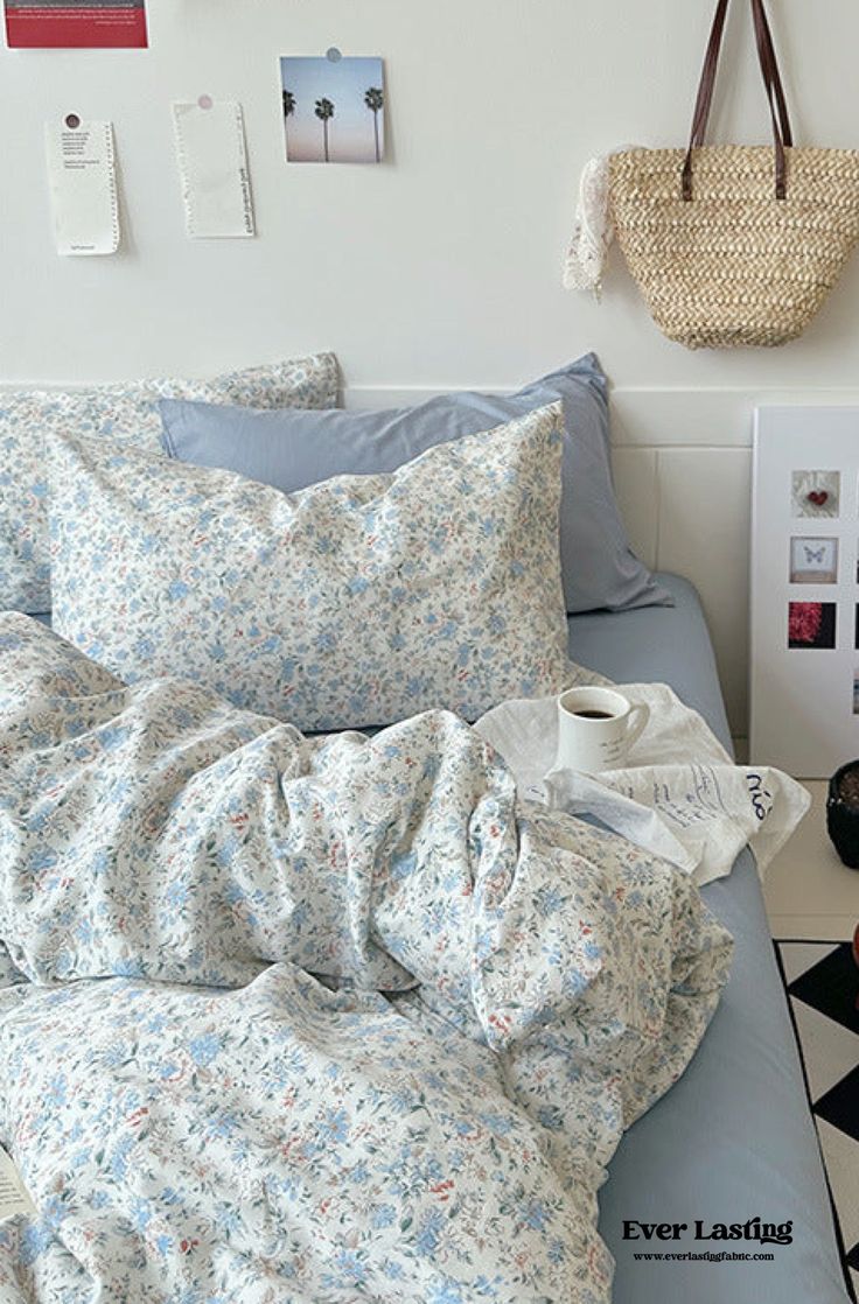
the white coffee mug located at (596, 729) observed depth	2560mm
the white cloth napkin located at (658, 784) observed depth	2573mm
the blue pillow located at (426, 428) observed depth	2942mm
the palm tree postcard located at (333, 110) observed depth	2995mm
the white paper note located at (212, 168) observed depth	3041mm
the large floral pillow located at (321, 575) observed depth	2639mm
